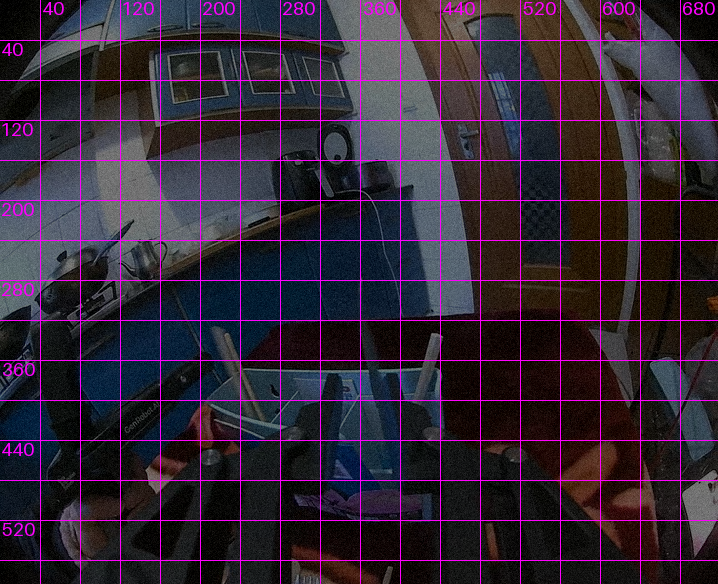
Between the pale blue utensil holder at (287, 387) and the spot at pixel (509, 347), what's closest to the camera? pale blue utensil holder at (287, 387)
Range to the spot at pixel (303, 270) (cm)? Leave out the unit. 92.9
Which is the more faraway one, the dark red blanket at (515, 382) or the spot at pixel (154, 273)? spot at pixel (154, 273)
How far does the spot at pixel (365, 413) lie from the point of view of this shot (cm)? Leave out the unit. 20.7
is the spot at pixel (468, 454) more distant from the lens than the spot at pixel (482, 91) No
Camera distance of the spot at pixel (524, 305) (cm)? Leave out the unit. 125.0
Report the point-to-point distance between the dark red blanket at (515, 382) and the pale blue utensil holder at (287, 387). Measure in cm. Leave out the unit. 24.5
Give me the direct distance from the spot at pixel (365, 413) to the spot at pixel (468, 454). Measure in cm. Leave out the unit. 14.8
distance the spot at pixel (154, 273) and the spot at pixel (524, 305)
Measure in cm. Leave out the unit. 170.5
